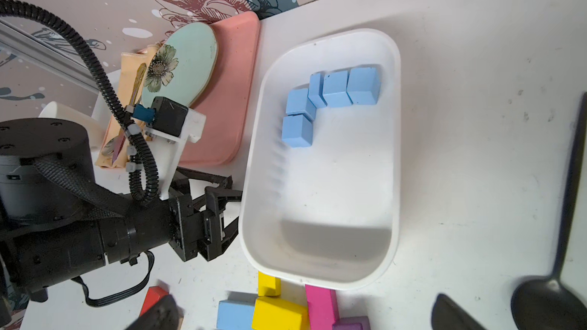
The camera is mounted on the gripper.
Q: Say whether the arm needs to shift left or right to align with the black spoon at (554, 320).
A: right
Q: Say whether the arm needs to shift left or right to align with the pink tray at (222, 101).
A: left
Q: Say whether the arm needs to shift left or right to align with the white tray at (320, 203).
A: right
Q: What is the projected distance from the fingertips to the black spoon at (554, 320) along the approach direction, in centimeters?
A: 5.8 centimeters
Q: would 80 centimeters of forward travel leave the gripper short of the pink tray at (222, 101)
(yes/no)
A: no
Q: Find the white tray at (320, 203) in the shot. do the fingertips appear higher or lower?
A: lower
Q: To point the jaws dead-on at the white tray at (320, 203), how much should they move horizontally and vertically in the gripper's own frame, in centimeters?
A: 1.7 centimeters right and 9.1 centimeters down
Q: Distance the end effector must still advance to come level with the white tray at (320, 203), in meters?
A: 0.191 meters
